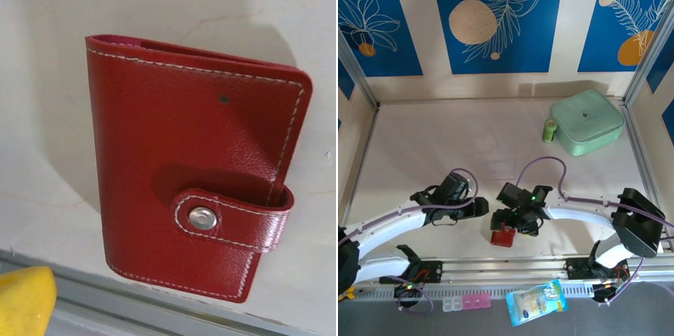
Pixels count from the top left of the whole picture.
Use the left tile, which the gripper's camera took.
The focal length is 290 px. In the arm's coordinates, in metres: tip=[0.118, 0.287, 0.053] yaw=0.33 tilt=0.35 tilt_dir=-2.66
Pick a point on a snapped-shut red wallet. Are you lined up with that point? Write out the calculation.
Snapped-shut red wallet: at (190, 156)
Where the gripper would land: (216, 246)
Error right in the image ≈ -0.012 m
Error up in the image ≈ 0.034 m
Image right, in the arm's axes = (cos(yaw), sin(yaw)) = (cos(0.33), sin(0.33)) = (0.946, 0.324)
Image up, in the arm's axes = (-sin(yaw), cos(yaw)) = (-0.324, 0.946)
Move = error right × image right + error up × image up = -0.012 × (0.946, 0.324) + 0.034 × (-0.324, 0.946) = (-0.022, 0.028) m
Goal = tip + move = (0.118, 0.287) + (-0.022, 0.028) = (0.096, 0.315) m
Length of the move = √((-0.022)² + 0.028²) = 0.036 m
Lined up (within 0.02 m)? 0.036 ≥ 0.02, so no
